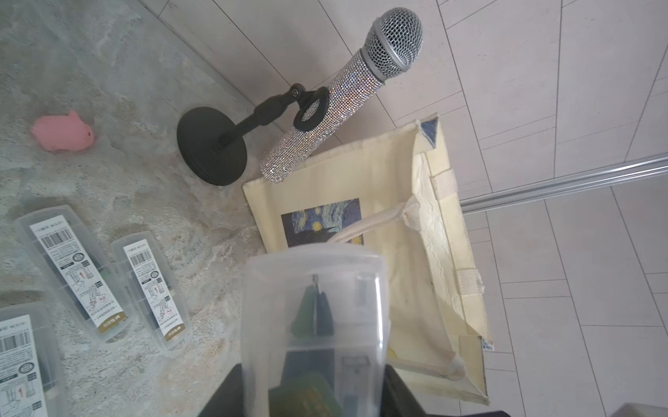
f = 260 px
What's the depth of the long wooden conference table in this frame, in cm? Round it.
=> Not in this picture.
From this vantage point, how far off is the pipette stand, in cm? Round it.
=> Not found.
